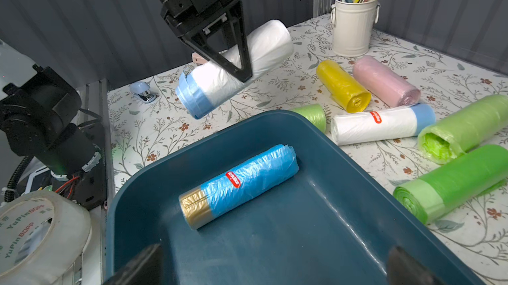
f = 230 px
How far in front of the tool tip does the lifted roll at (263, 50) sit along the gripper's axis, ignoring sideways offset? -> Approx. 0.209 meters.
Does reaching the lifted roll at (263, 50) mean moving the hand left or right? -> The lifted roll at (263, 50)? left.
